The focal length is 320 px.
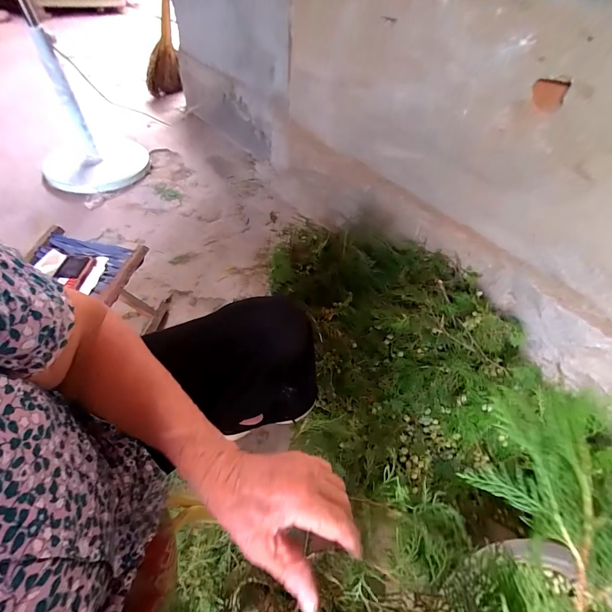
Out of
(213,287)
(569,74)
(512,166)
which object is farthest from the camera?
(213,287)

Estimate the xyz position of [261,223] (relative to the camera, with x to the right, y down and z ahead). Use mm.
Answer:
(-161, -300, 1158)

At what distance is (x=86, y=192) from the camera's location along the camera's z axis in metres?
1.16

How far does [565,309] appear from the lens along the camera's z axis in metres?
0.73

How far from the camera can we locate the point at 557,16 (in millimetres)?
587

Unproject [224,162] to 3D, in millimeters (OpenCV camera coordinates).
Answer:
(-373, -659, 1469)

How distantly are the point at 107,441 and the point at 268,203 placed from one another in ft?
3.39

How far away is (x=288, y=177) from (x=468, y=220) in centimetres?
63.8

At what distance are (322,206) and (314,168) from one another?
13.1 cm

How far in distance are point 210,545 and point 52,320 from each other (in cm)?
54.2

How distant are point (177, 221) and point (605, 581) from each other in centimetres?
123.9

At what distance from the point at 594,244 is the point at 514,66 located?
0.40m

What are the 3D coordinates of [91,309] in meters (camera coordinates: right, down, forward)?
(-0.194, 0.003, 0.289)

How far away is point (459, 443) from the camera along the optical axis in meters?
0.68

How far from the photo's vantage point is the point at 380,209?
3.390 feet

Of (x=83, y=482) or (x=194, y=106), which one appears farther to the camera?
(x=194, y=106)

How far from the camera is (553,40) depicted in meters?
0.58

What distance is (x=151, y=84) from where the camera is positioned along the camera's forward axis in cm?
153.0

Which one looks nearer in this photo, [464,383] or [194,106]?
[464,383]

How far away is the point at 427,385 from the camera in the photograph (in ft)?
2.29

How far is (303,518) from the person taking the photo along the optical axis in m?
0.23

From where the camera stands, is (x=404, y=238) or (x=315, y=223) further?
(x=315, y=223)

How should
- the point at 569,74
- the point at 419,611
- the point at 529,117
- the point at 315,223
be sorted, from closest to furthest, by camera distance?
1. the point at 419,611
2. the point at 569,74
3. the point at 529,117
4. the point at 315,223
